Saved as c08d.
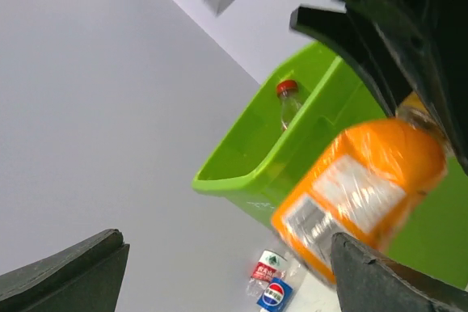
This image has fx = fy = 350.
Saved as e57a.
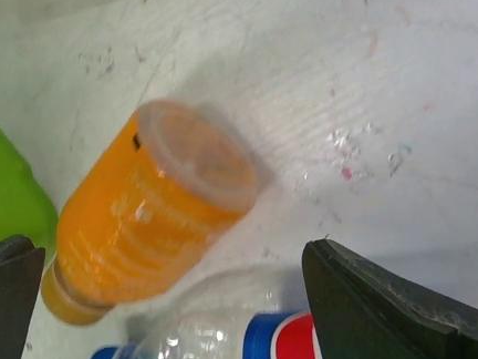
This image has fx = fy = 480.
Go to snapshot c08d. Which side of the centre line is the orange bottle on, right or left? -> Right.
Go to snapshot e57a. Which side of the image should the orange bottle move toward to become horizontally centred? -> Right.
